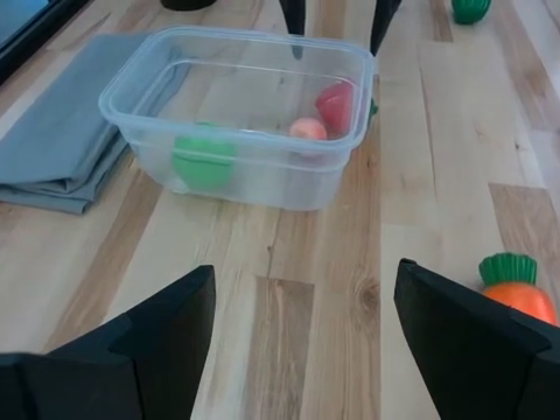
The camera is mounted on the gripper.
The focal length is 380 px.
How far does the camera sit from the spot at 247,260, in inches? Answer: Depth: 10.6 inches.
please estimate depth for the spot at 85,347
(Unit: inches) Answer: 2.4 inches from the camera.
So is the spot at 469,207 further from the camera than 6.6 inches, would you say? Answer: Yes
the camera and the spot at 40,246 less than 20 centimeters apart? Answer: No
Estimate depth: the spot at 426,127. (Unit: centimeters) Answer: 36.2 centimeters from the camera.
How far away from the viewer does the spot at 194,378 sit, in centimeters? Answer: Looks like 8.6 centimeters.
